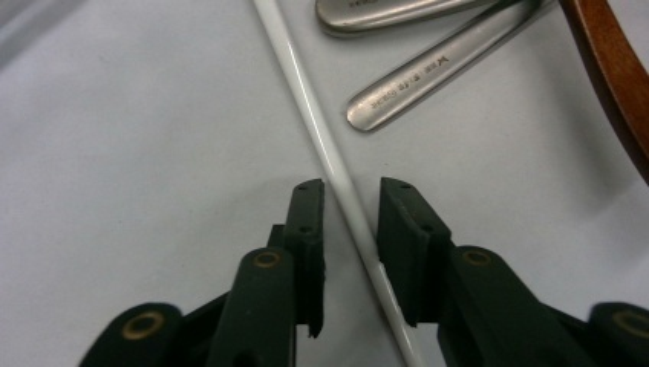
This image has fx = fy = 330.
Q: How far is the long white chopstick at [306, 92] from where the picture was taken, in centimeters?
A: Looks like 11.3 cm.
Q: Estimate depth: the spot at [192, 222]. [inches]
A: The depth is 4.3 in.
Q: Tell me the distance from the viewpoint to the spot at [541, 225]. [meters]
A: About 0.112 m from the camera.
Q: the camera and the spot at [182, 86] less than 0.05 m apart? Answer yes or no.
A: No.
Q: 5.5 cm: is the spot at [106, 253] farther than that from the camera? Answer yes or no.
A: Yes.
